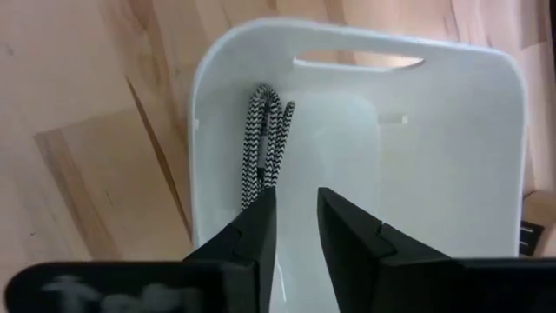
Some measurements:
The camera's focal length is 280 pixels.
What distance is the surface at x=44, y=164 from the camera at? 122 mm
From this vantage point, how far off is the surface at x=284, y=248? 166 mm
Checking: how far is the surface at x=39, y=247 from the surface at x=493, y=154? 208 mm
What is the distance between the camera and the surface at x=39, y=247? 124 mm
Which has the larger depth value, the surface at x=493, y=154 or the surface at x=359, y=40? the surface at x=493, y=154
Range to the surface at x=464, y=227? 141 mm
